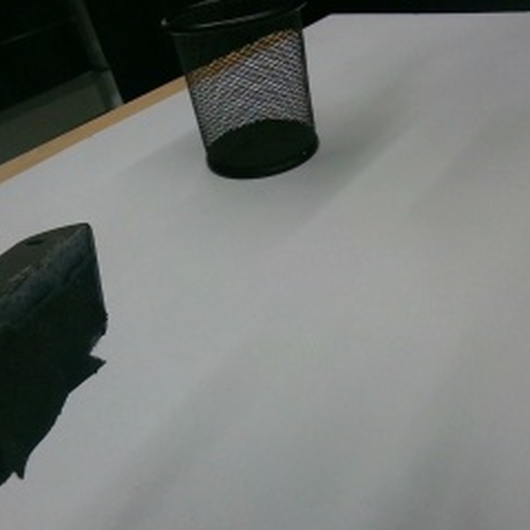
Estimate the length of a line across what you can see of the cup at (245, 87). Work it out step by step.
Actual size ≈ 7.5 cm
Edges: (191, 93), (307, 81)
Size in pixels = √((307 − 191)² + (93 − 81)²) = 117 px
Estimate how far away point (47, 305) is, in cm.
7.1
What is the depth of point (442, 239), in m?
0.25
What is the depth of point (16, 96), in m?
1.57
